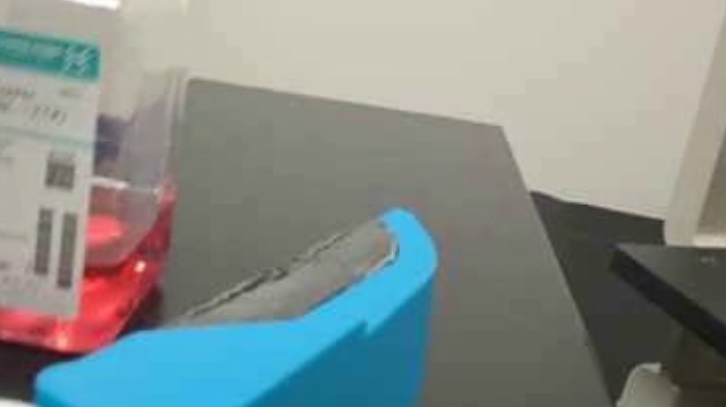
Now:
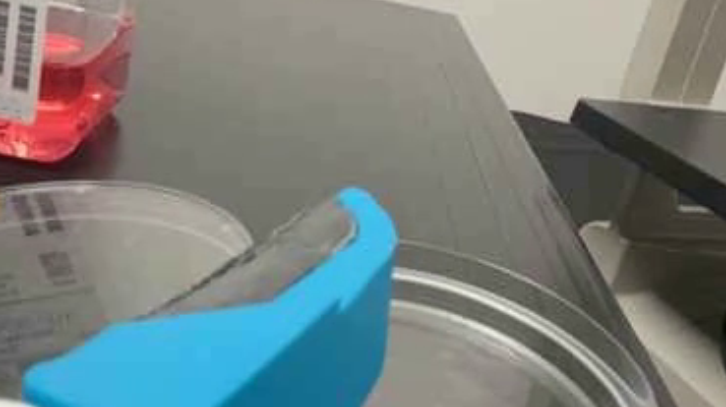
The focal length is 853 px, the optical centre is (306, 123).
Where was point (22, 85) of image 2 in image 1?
[66, 284]
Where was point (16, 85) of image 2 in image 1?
[60, 284]
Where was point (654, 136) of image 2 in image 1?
[691, 290]
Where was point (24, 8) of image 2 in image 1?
[67, 215]
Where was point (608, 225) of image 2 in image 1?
[658, 368]
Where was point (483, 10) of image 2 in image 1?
[534, 100]
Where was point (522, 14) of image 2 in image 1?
[575, 102]
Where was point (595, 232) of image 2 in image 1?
[643, 378]
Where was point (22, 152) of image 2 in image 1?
[66, 345]
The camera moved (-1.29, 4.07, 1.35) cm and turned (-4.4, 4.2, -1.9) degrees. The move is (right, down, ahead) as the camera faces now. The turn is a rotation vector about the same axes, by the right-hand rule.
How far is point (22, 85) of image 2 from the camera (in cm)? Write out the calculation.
Match in image 1: (66, 284)
Lens distortion: small
With the camera's turn undone = (66, 284) rotated by (4.4, -4.2, 1.9) degrees = (-4, 211)
Shift in y = 211 - 85 = 126 px
Pixels from centre = 211 - 123 = 88 px
Depth = (focal length × move down - pixels from centre × move ahead) / shift = (853 × 4.07 - 88 × 1.35) / 126 = (3471.71 - 118.8) / 126 = 3352.91 / 126 = 26.6 cm
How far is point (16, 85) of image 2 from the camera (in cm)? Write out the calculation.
Match in image 1: (60, 284)
Lens distortion: small
With the camera's turn undone = (60, 284) rotated by (4.4, -4.2, 1.9) degrees = (-10, 211)
Shift in y = 211 - 85 = 126 px
Pixels from centre = 211 - 123 = 88 px
Depth = (focal length × move down - pixels from centre × move ahead) / shift = (853 × 4.07 - 88 × 1.35) / 126 = (3471.71 - 118.8) / 126 = 3352.91 / 126 = 26.6 cm
